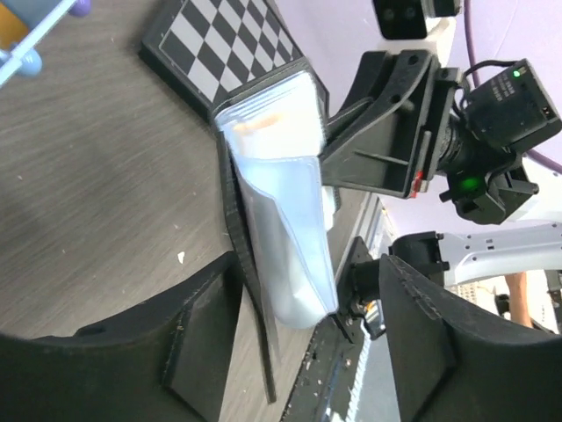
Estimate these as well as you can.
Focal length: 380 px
### Using depth, how far is the credit cards located at (256, 123) from the spot at pixel (23, 396)?
A. 8.2 cm B. 4.5 cm C. 14.9 cm D. 27.0 cm
C

### distance from the spot at pixel (509, 243) to the spot at pixel (160, 351)?
A. 104.5 cm B. 211.1 cm C. 51.8 cm
C

### How much extra depth does the spot at pixel (93, 59) have over the credit cards located at (256, 123)?
A. 14.8 cm B. 8.1 cm
A

### How far from the spot at pixel (61, 309) is the spot at pixel (372, 312)?
A. 29.3 cm B. 114.6 cm C. 46.1 cm D. 72.7 cm
C

### Which one is more in the foreground, the spot at pixel (61, 309) or the spot at pixel (372, 312)?
A. the spot at pixel (372, 312) B. the spot at pixel (61, 309)
B

